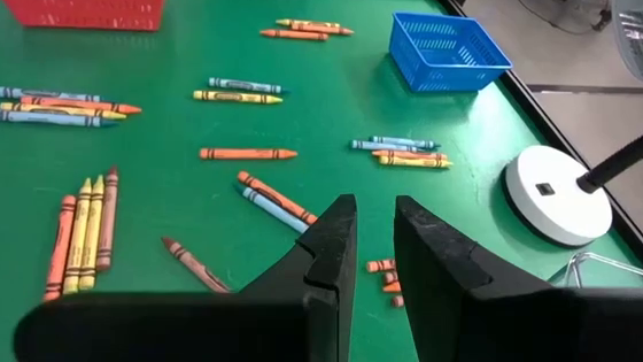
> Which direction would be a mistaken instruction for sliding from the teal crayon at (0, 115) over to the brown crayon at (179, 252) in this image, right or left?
left
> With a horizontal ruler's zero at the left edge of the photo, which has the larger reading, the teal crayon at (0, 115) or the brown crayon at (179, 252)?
the brown crayon
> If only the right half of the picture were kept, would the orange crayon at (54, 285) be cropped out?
yes
